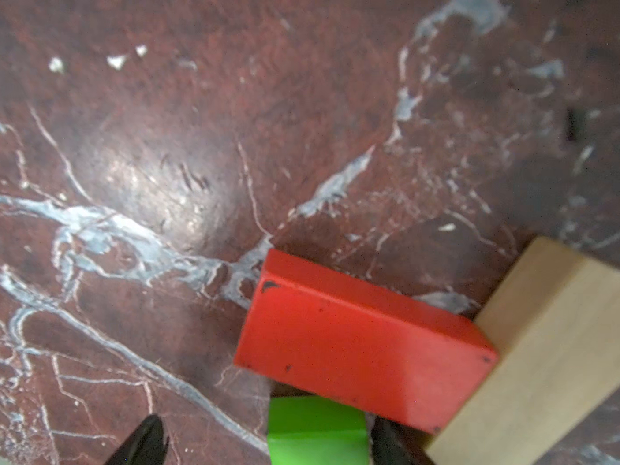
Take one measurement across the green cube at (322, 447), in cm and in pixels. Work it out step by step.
Real span ≈ 3.1 cm
Edges: (268, 448), (369, 447)
Span in pixels = √((369 − 268)² + (448 − 447)²) = 101 px
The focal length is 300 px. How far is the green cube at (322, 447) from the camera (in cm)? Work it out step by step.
Depth = focal length × real span ÷ span in pixels = 300 × 3.1 ÷ 101 = 9.2 cm
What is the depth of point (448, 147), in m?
0.069
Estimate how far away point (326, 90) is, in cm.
6.7
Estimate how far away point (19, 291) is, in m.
0.098
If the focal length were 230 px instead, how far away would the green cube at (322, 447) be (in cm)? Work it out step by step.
Depth = focal length × real span ÷ span in pixels = 230 × 3.1 ÷ 101 = 7.1 cm
